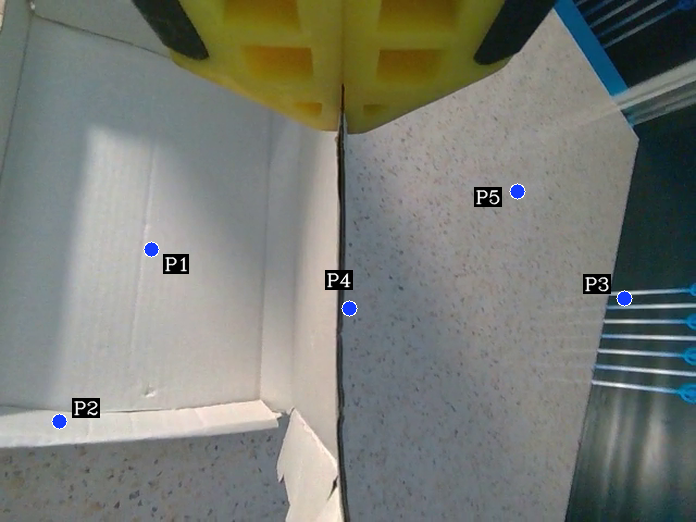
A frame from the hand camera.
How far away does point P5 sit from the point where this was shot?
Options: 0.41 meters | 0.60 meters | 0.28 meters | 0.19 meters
0.41 meters
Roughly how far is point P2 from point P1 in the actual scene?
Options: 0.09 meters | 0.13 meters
0.09 meters
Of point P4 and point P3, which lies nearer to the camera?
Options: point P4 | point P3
point P4
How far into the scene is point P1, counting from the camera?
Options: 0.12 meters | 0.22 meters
0.22 meters
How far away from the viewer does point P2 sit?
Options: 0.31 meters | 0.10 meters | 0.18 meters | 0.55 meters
0.18 meters
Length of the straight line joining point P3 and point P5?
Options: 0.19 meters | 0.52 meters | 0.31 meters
0.19 meters
